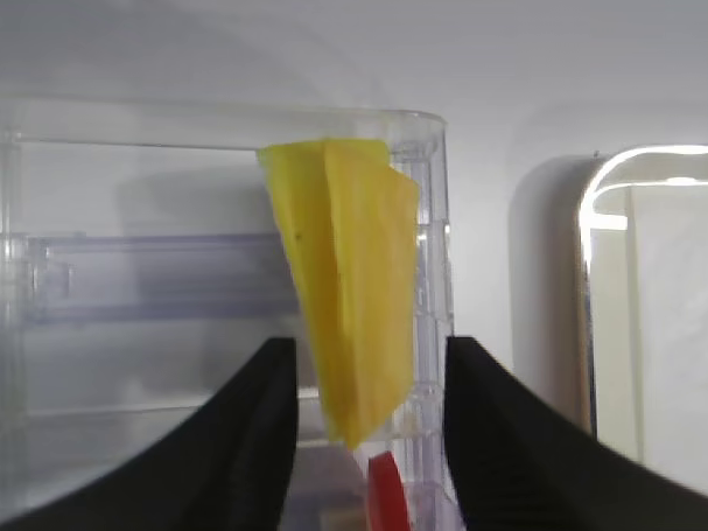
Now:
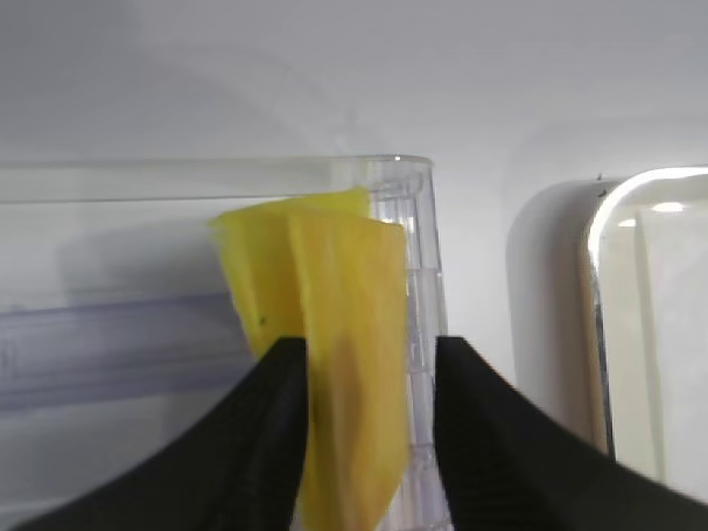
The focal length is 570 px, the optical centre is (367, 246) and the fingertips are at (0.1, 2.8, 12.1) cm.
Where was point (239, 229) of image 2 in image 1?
[283, 160]
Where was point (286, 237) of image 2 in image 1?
[322, 169]
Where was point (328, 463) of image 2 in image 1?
[347, 361]
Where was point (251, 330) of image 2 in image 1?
[288, 243]
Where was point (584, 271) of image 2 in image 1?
[577, 237]
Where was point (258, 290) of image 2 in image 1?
[295, 209]
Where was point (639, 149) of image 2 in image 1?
[634, 130]
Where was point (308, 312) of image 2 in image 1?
[337, 233]
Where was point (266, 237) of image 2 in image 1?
[305, 169]
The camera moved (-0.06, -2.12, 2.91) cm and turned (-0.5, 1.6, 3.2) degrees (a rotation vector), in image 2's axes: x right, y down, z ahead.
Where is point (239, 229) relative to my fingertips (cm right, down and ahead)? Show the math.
Same point in image 1: (283, 160)
Lens distortion: small
Without the rotation = (283, 160) rotated by (0.5, -1.6, -3.2) degrees = (262, 160)
Shift in y = 160 − 229 = -69 px
Pixels from centre = 160 − 246 = -86 px
Depth = (focal length × move down − pixels from centre × move ahead) ÷ shift = (570 × (-2.12) − (-86) × 2.91) ÷ (-69) = (-1208.4 − (-250.26)) ÷ (-69) = -958.14 ÷ (-69) = 13.9 cm
Right of the camera = (x − centre x) × depth ÷ focal length = (239 − 367) × 13.9 ÷ 570 = -3.1 cm
Down from the camera = (y − centre y) × depth ÷ focal length = (229 − 246) × 13.9 ÷ 570 = -0.4 cm
From the fingertips = (right, down, depth) − fingertips = (-3.1, -0.4, 13.9) − (0.1, 2.8, 12.1) = (-3.2, -3.2, 1.8) cm
Is that point where the fingertips would close? no
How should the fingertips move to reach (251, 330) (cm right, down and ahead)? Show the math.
Same point in image 1: (288, 243)
Lens distortion: small
Without the rotation = (288, 243) rotated by (0.5, -1.6, -3.2) degrees = (272, 243)
Shift in y = 243 − 330 = -87 px
Pixels from centre = 243 − 246 = -3 px
Depth = (focal length × move down − pixels from centre × move ahead) ÷ shift = (570 × (-2.12) − (-3) × 2.91) ÷ (-87) = (-1208.4 − (-8.73)) ÷ (-87) = -1199.67 ÷ (-87) = 13.8 cm
Right of the camera = (x − centre x) × depth ÷ focal length = (251 − 367) × 13.8 ÷ 570 = -2.8 cm
Down from the camera = (y − centre y) × depth ÷ focal length = (330 − 246) × 13.8 ÷ 570 = 2.0 cm
From the fingertips = (right, down, depth) − fingertips = (-2.8, 2.0, 13.8) − (0.1, 2.8, 12.1) = (-2.9, -0.8, 1.7) cm
Is that point where the fingertips would close? no
